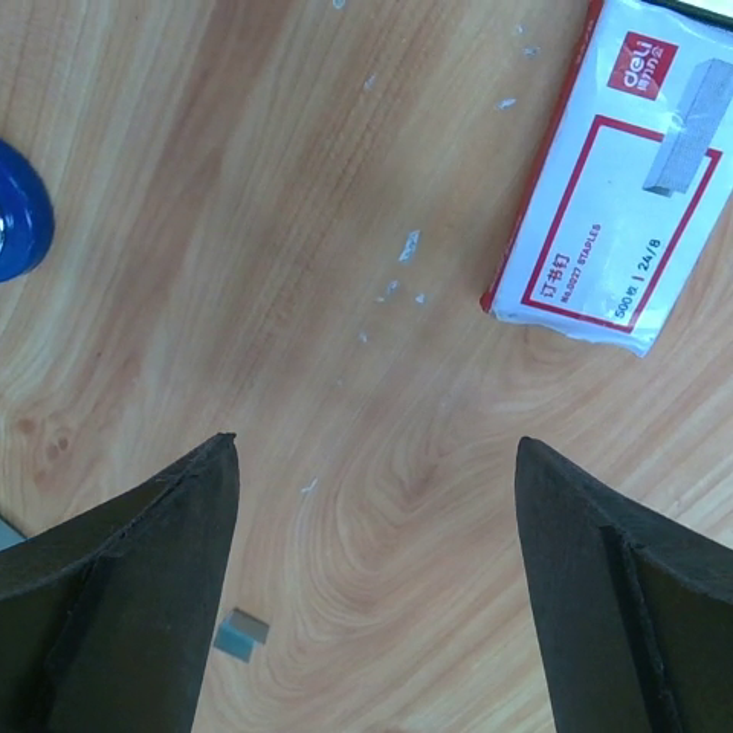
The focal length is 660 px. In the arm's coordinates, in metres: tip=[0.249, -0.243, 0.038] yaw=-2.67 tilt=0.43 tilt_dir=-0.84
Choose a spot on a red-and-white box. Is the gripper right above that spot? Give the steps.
Red-and-white box: at (677, 83)
Where the gripper would land: (389, 385)
Offset right in the image: about 0.055 m
Offset up in the image: about 0.076 m
Image right, in the arm's axes = (cos(yaw), sin(yaw)) = (cos(-2.67), sin(-2.67)) = (-0.891, -0.454)
Image up, in the arm's axes = (-sin(yaw), cos(yaw)) = (0.454, -0.891)
Move = offset right * image right + offset up * image up = 0.055 * (-0.891, -0.454) + 0.076 * (0.454, -0.891) = (-0.015, -0.093) m
Target = tip + move = (0.249, -0.243) + (-0.015, -0.093) = (0.234, -0.336) m
Length of the move = sqrt((-0.015)^2 + (-0.093)^2) = 0.094 m
Lined up (within 0.02 m)? 0.094 >= 0.02, so no
